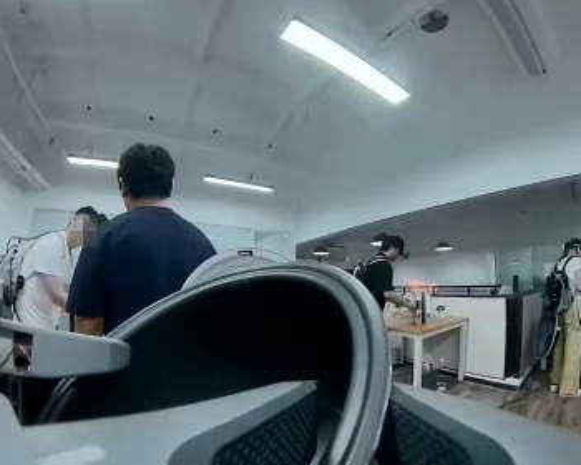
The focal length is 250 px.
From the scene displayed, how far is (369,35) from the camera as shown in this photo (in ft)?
7.28

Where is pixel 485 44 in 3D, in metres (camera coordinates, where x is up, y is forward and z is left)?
(2.014, 1.762, -1.823)

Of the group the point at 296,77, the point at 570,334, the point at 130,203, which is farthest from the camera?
the point at 296,77

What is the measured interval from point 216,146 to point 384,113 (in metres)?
3.02

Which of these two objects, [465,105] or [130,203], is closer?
[130,203]

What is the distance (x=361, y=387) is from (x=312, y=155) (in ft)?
16.70

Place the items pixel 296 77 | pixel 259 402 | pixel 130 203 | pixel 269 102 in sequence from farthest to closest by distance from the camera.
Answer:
pixel 269 102 > pixel 296 77 > pixel 130 203 > pixel 259 402

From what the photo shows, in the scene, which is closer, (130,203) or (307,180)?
(130,203)

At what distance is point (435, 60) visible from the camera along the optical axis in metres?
2.22

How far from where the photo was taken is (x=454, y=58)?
6.913 ft

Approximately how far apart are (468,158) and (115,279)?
3.25 metres

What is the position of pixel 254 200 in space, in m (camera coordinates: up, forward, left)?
(0.718, 5.687, 0.796)

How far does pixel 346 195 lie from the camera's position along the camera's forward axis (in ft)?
14.55

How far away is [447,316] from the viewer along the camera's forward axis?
2.28 metres

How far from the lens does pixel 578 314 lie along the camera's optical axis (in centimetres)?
119.0

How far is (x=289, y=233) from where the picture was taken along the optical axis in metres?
5.88

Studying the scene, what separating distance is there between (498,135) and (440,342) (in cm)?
249.3

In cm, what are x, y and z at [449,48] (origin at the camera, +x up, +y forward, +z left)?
(200.1, 201.1, -152.8)

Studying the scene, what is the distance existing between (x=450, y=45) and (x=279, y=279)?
3130 millimetres

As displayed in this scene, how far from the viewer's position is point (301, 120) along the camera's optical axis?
3.93 meters

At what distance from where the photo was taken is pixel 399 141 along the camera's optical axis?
11.114ft

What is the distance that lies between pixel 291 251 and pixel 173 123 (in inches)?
137.50

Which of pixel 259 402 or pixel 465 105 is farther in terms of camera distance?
pixel 465 105
